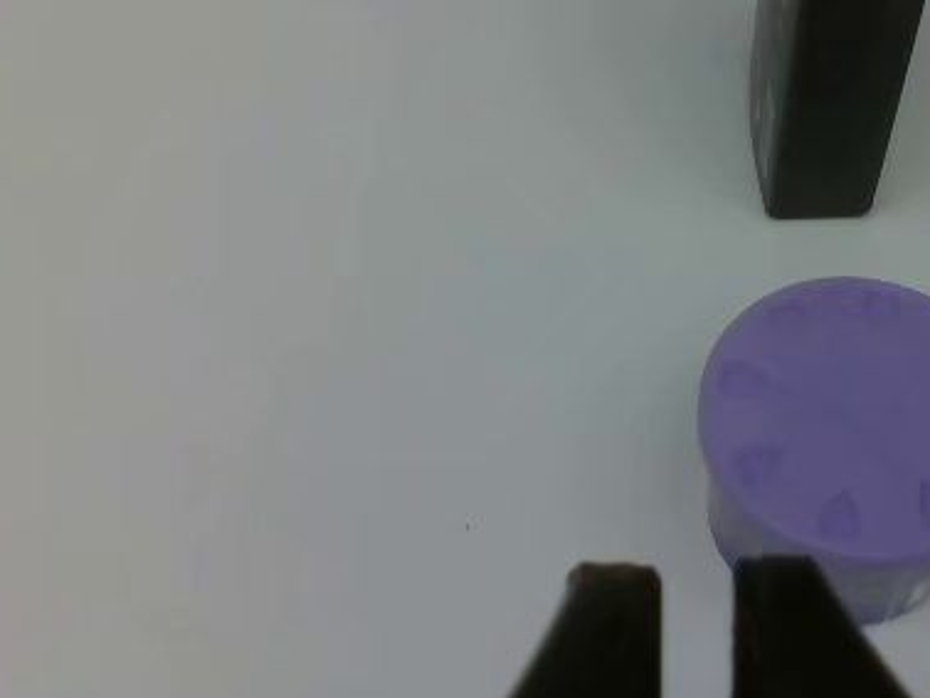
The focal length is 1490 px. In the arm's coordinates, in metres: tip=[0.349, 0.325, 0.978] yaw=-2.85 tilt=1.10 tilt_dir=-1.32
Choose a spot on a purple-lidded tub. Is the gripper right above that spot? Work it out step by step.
Purple-lidded tub: at (859, 415)
Where the gripper would land: below the picture
Error right in the picture ≈ 0.058 m
Error up in the picture ≈ 0.137 m
Picture right, in the arm's axes = (cos(yaw), sin(yaw)) = (cos(-2.85), sin(-2.85)) = (-0.958, -0.287)
Picture up, in the arm's axes = (-sin(yaw), cos(yaw)) = (0.287, -0.958)
Move = error right × picture right + error up × picture up = 0.058 × (-0.958, -0.287) + 0.137 × (0.287, -0.958) = (-0.016, -0.148) m
Goal = tip + move = (0.349, 0.325) + (-0.016, -0.148) = (0.333, 0.177) m
Distance to move = √((-0.016)² + (-0.148)²) = 0.149 m
Lined up (within 0.02 m)? 0.149 ≥ 0.02, so no
